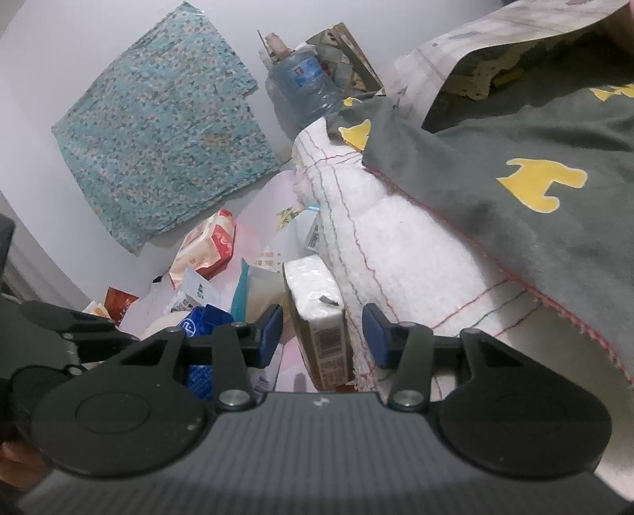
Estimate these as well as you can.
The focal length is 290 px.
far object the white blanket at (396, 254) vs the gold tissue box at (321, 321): white blanket
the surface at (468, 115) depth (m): 0.188
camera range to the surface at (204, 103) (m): 1.398
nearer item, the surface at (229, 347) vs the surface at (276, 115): surface at (229, 347)
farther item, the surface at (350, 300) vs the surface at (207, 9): surface at (207, 9)
